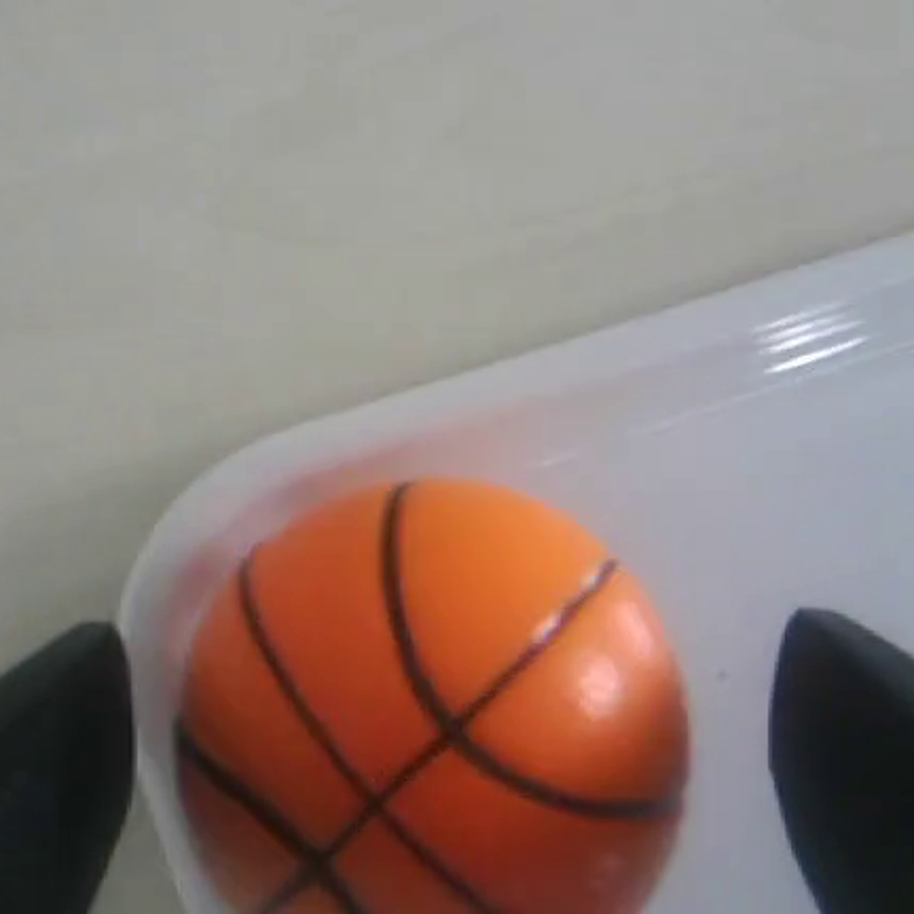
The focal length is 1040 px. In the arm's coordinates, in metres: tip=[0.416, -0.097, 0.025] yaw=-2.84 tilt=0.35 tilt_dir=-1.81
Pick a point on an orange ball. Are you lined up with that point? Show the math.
Orange ball: at (432, 739)
Spot straight below the gripper: (469, 738)
Error right in the picture ≈ -0.008 m
Error up in the picture ≈ 0.008 m
Picture right, in the arm's axes = (cos(yaw), sin(yaw)) = (cos(-2.84), sin(-2.84)) = (-0.955, -0.297)
Picture up, in the arm's axes = (-sin(yaw), cos(yaw)) = (0.297, -0.955)
Move = error right × picture right + error up × picture up = -0.008 × (-0.955, -0.297) + 0.008 × (0.297, -0.955) = (0.010, -0.005) m
Goal = tip + move = (0.416, -0.097) + (0.010, -0.005) = (0.426, -0.102) m
Distance to move = √(0.010² + (-0.005)²) = 0.011 m
Lined up (within 0.02 m)? 0.011 < 0.02, so yes
